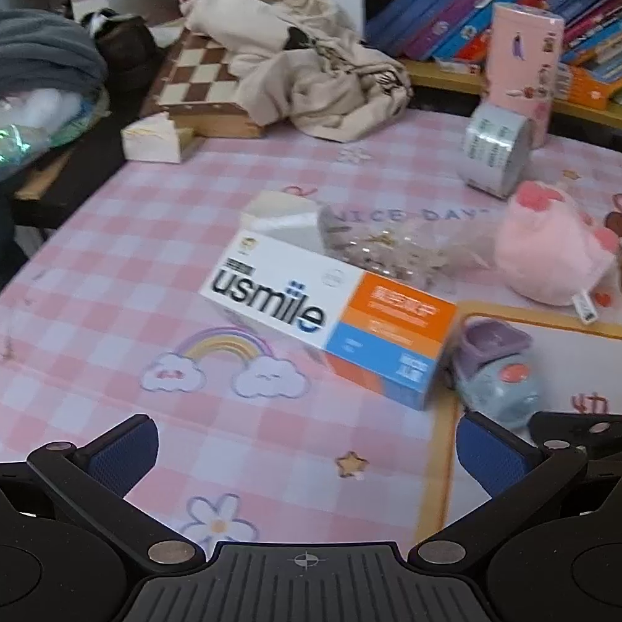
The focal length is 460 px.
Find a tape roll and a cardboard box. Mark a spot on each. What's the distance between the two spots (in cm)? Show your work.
Tape roll: at (497, 134), depth ≈ 34.9 cm
Cardboard box: at (380, 332), depth ≈ 24.0 cm
Offset in the image plane ≈ 20.0 cm
Depth offset = 34.9 - 24.0 = 10.9 cm
Distance = √(offset in the image plane² + depth offset²) = √(20.0² + 10.9²) = 22.8 cm
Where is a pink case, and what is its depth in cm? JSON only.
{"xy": [524, 45], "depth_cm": 38.7}
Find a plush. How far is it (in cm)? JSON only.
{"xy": [552, 254], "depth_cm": 26.6}
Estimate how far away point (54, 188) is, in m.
0.443
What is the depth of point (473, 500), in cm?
21.6
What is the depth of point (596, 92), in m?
0.473
